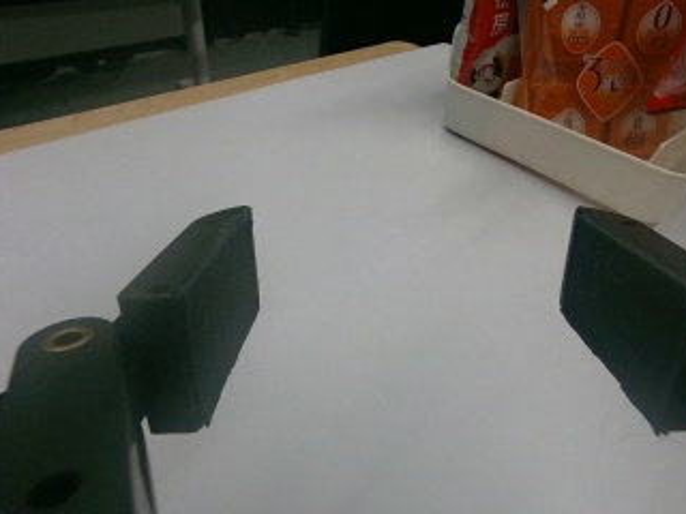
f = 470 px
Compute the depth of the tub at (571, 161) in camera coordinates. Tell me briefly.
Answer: Roughly 35.7 centimeters.
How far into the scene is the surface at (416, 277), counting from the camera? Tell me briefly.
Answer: It's roughly 28.9 centimeters from the lens.
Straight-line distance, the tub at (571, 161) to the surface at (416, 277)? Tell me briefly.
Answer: They're about 17.6 centimeters apart.
